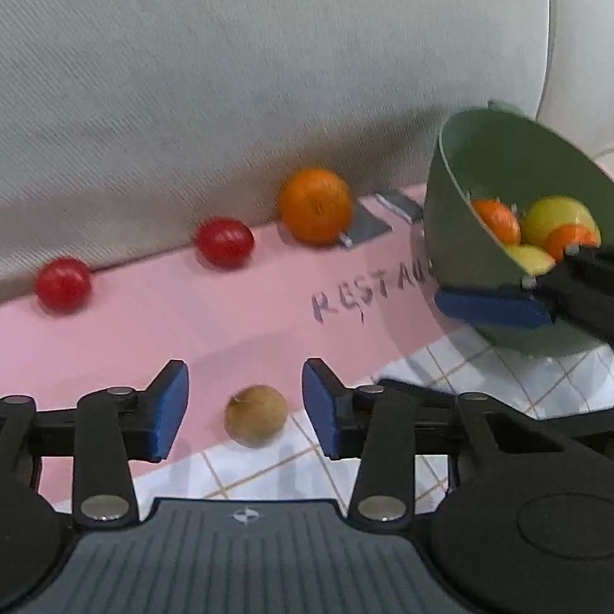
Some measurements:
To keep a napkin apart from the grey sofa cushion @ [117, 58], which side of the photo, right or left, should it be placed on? Right.
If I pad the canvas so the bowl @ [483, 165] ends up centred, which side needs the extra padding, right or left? Right.
